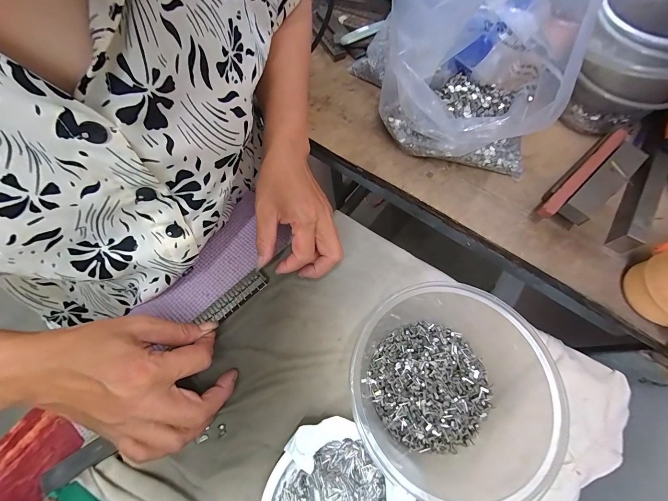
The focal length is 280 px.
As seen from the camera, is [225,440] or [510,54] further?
[510,54]

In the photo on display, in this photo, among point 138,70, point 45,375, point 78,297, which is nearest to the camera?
point 138,70

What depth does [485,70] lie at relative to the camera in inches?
12.65

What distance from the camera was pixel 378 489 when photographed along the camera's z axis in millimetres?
228

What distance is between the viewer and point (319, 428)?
219 mm

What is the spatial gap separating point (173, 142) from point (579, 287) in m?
0.355

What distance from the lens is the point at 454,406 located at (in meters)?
0.231

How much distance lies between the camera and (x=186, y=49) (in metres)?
0.158

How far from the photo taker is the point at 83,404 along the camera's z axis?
190 millimetres

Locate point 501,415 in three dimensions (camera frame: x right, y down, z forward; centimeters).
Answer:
(13.6, 13.5, 23.1)

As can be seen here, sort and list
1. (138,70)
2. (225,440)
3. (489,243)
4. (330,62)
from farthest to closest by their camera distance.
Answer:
(330,62), (489,243), (225,440), (138,70)

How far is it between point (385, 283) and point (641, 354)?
242 millimetres

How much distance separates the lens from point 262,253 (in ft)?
0.897

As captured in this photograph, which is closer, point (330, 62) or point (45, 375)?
point (45, 375)

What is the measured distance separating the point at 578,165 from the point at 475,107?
122mm

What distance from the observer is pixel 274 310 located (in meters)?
0.280

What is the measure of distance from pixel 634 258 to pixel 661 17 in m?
0.215

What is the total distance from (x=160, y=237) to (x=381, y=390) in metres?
0.228

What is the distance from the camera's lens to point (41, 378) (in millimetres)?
183

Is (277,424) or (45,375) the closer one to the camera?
(45,375)

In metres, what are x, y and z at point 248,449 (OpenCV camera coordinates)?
(-0.069, 0.163, 0.232)

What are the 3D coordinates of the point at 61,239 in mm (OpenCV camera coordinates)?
(-184, -7, 192)

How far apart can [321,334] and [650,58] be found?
0.373 meters
